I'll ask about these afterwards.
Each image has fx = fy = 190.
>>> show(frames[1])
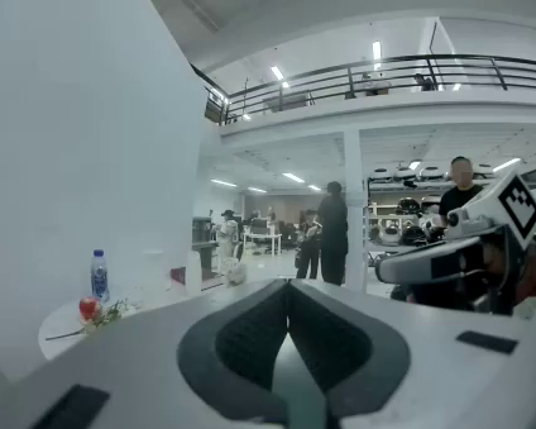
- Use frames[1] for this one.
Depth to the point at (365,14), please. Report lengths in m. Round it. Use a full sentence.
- The photo places the point at (365,14) at a depth of 2.2 meters.
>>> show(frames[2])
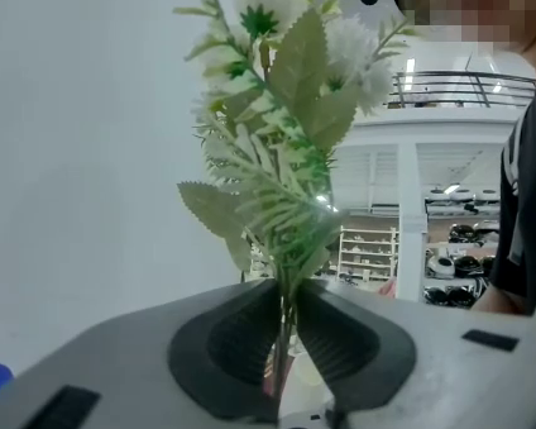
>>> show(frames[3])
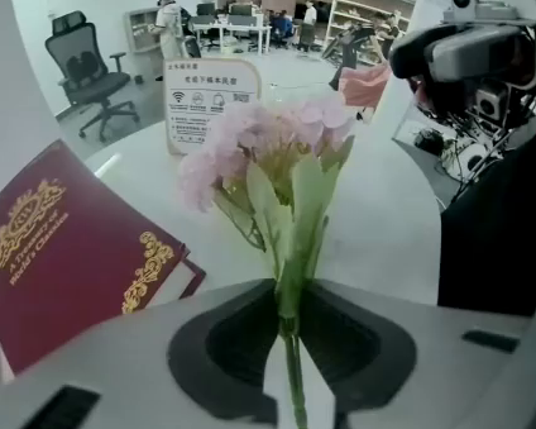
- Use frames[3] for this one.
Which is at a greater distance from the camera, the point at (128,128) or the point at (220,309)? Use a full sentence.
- Of the two, the point at (128,128) and the point at (220,309), the farther is the point at (128,128).
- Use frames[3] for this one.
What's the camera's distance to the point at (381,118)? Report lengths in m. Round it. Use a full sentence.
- The range from the camera to the point at (381,118) is 1.5 meters.
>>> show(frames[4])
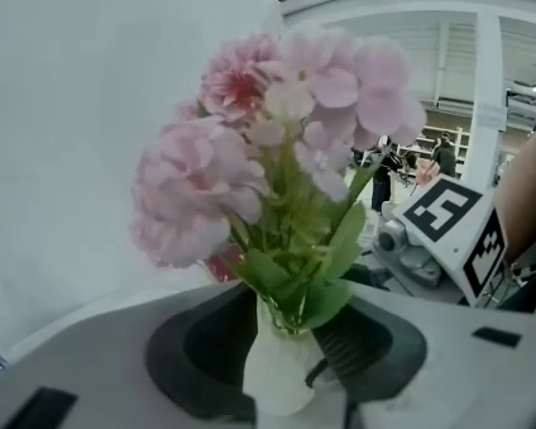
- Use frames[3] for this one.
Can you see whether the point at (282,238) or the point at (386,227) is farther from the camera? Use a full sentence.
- Of the two, the point at (282,238) and the point at (386,227), the farther is the point at (386,227).
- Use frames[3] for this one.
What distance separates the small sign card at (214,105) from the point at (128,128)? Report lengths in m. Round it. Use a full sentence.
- Taking depth into account, the small sign card at (214,105) and the point at (128,128) are 2.2 meters apart.
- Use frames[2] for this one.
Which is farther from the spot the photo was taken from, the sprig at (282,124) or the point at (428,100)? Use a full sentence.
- Between the sprig at (282,124) and the point at (428,100), the one lying at greater depth is the point at (428,100).
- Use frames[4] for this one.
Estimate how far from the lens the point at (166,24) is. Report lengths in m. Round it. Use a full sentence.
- Along the camera's viewing axis, the point at (166,24) is 0.2 meters out.
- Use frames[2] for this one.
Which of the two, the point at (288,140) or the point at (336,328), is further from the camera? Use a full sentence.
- As for the point at (288,140) and the point at (336,328), the farther away is the point at (288,140).
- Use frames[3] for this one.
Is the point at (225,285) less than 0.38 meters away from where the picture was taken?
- Yes.
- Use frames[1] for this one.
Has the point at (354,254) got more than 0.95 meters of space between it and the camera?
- Yes.
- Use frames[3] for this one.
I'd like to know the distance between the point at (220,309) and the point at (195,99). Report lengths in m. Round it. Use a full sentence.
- The direct distance between the point at (220,309) and the point at (195,99) works out to 0.2 meters.
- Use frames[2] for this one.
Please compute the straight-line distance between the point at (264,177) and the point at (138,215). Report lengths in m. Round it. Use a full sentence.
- The real-world distance between the point at (264,177) and the point at (138,215) is approximately 0.4 meters.
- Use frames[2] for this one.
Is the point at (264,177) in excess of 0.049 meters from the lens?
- Yes.
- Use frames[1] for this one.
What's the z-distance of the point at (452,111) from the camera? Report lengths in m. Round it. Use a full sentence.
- The estimated depth of the point at (452,111) from the camera is 1.7 meters.
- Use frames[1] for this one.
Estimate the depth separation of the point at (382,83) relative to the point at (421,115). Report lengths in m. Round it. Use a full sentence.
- The distance from the camera to the point at (382,83) exceeds that to the point at (421,115) by 0.5 meters.
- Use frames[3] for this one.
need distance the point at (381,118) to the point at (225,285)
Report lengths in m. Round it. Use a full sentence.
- Between the point at (381,118) and the point at (225,285), the distance is 2.0 meters.
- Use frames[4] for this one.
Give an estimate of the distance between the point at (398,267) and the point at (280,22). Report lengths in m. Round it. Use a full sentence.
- The direct distance between the point at (398,267) and the point at (280,22) works out to 3.1 meters.
